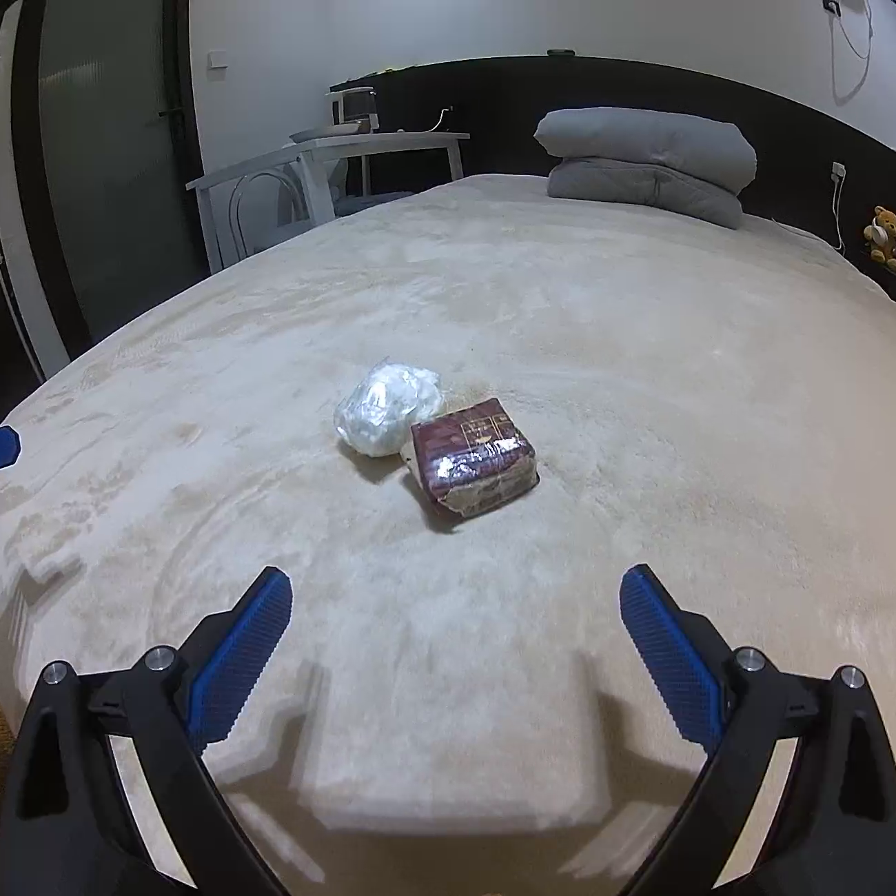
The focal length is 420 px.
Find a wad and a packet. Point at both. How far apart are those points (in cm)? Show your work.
Wad: pixel (387, 407), depth ≈ 22.2 cm
Packet: pixel (473, 464), depth ≈ 20.2 cm
Gap across the image ≈ 5.3 cm
Depth gap = 22.2 - 20.2 = 2.0 cm
Distance = √(gap across the image² + depth gap²) = √(5.3² + 2.0²) = 5.7 cm
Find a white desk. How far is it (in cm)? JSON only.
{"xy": [316, 180], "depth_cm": 87.7}
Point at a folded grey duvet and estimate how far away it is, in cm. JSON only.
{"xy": [648, 154], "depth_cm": 89.6}
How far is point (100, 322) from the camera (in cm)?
95.5
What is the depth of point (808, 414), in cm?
23.7
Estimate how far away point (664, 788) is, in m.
0.097
